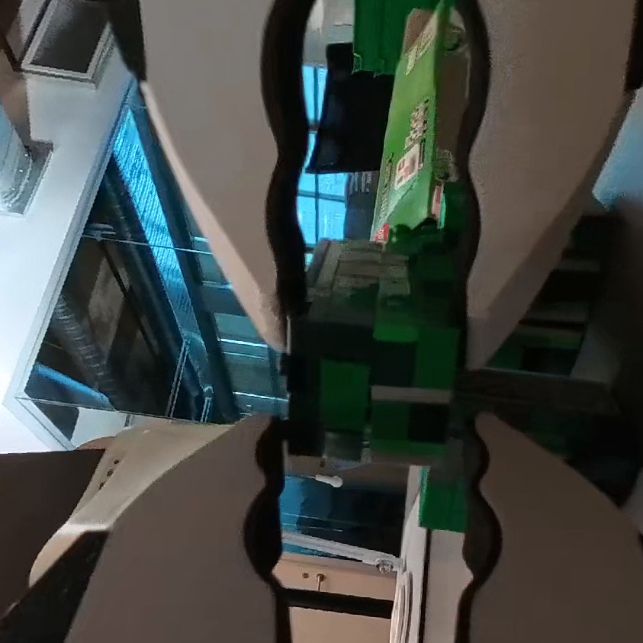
Give me the range from the camera to the spot at pixel (83,364). 4.80m
Range to the spot at pixel (519,448)? 0.11m
At what distance from the camera does the spot at pixel (352,185) appear? 4.70m
